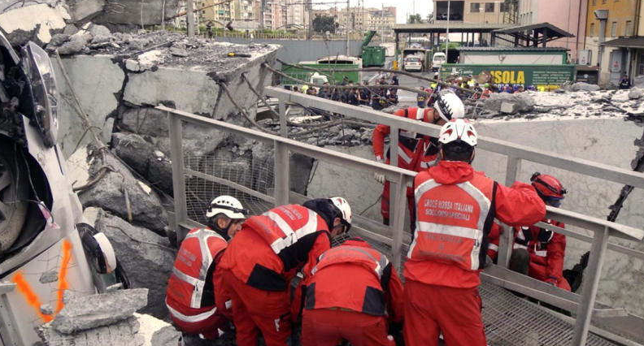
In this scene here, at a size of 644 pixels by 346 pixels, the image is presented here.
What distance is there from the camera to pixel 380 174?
3.58m

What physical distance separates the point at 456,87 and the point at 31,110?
16.6 feet

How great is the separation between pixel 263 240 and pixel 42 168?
1.25m

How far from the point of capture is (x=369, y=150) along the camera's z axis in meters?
6.02

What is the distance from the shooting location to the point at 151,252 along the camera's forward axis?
202 inches

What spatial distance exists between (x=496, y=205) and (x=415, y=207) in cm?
44

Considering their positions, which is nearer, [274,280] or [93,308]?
[93,308]

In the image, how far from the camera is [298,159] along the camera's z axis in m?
5.45

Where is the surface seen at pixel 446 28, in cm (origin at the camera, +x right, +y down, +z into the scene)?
(754, -870, 3594)

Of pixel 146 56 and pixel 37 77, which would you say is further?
pixel 146 56

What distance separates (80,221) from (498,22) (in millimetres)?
68008

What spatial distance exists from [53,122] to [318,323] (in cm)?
177

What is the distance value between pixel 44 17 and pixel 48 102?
394 cm

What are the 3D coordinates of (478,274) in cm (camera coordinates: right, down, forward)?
(84, 54, 316)

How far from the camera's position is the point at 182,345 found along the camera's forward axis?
3855 millimetres

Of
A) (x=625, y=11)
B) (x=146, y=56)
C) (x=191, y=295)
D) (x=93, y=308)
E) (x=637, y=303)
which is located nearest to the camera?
(x=93, y=308)

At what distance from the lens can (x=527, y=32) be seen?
1163 inches

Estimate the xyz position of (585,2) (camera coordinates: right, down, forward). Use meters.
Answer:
(16.85, -10.87, 37.76)

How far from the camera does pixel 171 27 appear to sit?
21.6 m

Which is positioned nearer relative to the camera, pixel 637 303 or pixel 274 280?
pixel 274 280

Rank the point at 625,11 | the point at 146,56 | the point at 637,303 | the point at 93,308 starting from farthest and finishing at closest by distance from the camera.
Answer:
1. the point at 625,11
2. the point at 146,56
3. the point at 637,303
4. the point at 93,308

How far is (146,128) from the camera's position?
6364 mm

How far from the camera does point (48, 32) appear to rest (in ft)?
21.4
